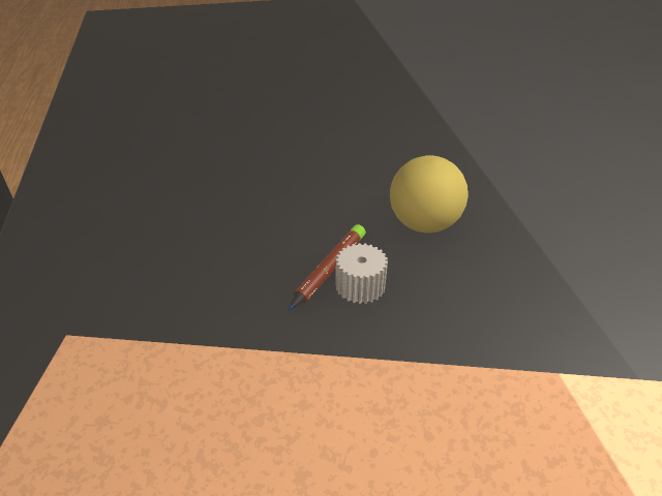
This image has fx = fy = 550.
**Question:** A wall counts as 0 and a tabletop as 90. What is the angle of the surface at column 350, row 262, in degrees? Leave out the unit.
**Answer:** 90

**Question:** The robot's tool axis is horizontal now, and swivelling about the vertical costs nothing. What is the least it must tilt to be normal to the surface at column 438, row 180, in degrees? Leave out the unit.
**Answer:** 56

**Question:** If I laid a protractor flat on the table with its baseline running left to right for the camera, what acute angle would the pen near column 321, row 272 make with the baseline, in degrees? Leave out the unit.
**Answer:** 59

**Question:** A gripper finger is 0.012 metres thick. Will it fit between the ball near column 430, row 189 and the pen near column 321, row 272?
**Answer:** Yes

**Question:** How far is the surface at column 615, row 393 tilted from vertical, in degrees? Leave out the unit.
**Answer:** 90

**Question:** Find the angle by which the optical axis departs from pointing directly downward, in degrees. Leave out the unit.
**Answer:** 49

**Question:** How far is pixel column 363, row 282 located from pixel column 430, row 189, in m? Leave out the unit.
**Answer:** 0.083

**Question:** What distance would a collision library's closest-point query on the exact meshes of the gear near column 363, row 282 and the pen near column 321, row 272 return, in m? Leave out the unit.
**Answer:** 0.004

